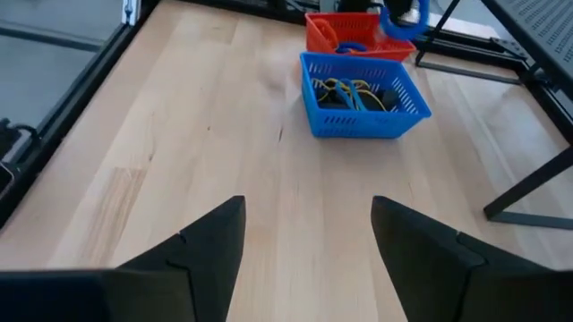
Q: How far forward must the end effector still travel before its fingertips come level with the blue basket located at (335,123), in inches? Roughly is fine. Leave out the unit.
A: 10
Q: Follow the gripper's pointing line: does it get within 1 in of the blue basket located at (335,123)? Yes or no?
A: no
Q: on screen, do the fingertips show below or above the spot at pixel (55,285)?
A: above
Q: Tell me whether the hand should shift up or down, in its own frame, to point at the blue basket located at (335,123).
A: down
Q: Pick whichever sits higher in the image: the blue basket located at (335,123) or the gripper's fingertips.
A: the blue basket located at (335,123)
